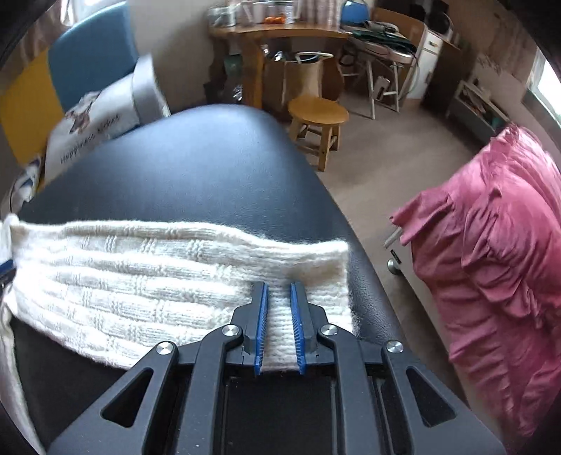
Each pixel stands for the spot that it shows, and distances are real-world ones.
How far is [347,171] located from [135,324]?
3.009ft

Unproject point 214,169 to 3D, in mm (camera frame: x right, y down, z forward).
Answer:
(-53, -57, 174)

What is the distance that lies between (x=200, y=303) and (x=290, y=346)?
5.8cm

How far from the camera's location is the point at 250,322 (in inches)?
3.32

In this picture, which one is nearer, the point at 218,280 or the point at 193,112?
the point at 218,280

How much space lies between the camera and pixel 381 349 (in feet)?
0.227

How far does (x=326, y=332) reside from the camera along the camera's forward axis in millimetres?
78

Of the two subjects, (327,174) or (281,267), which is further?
(327,174)

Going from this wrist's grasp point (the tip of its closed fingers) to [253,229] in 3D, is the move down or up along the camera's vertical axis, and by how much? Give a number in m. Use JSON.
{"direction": "up", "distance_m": 0.041}

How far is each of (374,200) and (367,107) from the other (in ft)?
2.645

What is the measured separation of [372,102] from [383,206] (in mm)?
673

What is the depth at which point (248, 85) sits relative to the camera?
69.8 cm

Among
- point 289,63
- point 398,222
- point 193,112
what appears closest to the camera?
point 193,112

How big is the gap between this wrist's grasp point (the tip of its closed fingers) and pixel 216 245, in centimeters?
4.9

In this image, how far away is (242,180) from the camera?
0.168 m

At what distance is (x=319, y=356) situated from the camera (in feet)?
0.228

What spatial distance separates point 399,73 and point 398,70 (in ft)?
0.081

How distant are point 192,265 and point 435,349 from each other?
32.11 inches

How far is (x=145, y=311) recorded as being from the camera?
0.115 m

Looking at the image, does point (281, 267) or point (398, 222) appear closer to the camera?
point (281, 267)

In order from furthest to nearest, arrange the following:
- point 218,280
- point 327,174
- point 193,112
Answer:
point 327,174, point 193,112, point 218,280

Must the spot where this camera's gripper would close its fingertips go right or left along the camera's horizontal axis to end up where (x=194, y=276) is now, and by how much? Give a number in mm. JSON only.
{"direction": "left", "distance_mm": 51}

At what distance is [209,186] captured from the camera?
165mm

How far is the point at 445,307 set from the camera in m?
0.352

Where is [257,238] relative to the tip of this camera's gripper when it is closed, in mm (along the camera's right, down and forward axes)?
(-13, -35, 14)

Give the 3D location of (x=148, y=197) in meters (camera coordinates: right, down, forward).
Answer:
(-0.110, -0.033, 0.161)

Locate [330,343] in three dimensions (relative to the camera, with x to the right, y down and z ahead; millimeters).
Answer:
(21, 41, 73)
